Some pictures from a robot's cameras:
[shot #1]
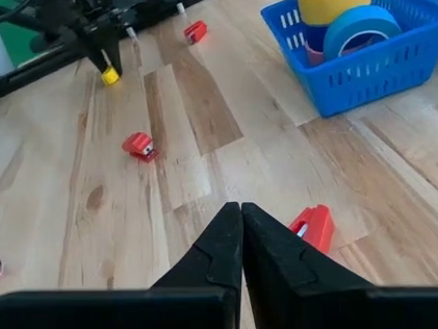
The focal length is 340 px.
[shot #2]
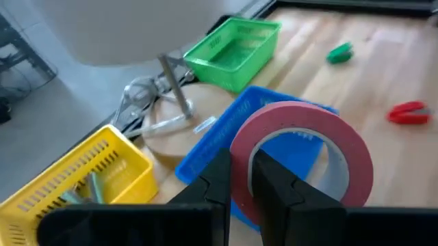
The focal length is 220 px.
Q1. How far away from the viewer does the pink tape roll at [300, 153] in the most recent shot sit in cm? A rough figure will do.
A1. 27

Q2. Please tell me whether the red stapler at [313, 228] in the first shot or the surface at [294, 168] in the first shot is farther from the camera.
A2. surface at [294, 168] in the first shot

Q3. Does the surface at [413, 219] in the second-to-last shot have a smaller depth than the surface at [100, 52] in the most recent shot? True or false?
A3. false

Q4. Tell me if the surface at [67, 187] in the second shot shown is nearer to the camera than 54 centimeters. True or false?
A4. true

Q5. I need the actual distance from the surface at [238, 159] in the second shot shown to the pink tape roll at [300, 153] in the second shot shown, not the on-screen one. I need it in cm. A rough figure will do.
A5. 20

